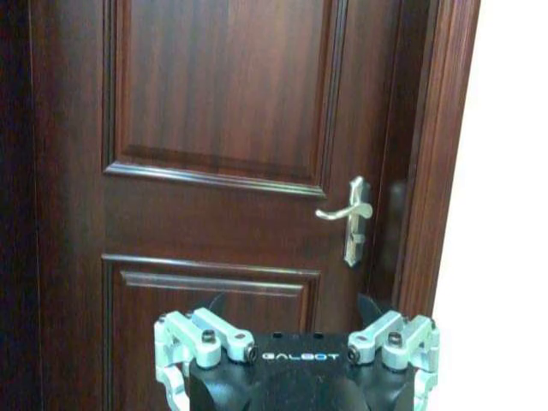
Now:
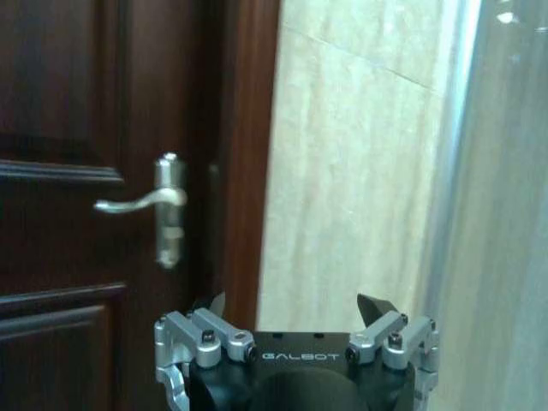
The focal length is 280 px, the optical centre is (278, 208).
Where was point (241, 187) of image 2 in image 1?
[425, 206]
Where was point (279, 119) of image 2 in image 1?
[460, 150]
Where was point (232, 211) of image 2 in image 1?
[416, 225]
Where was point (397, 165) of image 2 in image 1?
out of view
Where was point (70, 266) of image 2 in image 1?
[288, 253]
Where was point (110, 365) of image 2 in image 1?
[304, 330]
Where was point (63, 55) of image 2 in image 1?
[298, 109]
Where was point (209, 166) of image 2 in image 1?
[392, 188]
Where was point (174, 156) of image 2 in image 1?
[362, 179]
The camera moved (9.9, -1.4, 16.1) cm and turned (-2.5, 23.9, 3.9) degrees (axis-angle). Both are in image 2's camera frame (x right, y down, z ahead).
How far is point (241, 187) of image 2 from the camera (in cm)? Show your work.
Match in image 1: (425, 206)
Lens distortion: small
With the camera's turn undone = (425, 206) rotated by (2.5, -23.9, -3.9) degrees = (296, 189)
Shift in x = 296 - 241 = 55 px
Pixels from centre = 296 - 278 = 18 px
Depth = (focal length * move right - pixels from centre * move ahead) / shift = (280 * 9.9 - 18 * 16.1) / 55 = (2772 - 289.8) / 55 = 2482.2 / 55 = 45.1 cm
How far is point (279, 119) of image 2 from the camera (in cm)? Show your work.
Match in image 1: (460, 150)
Lens distortion: small, but non-square pixels can throw off triangulation
Depth by eye ~ 49.2 cm
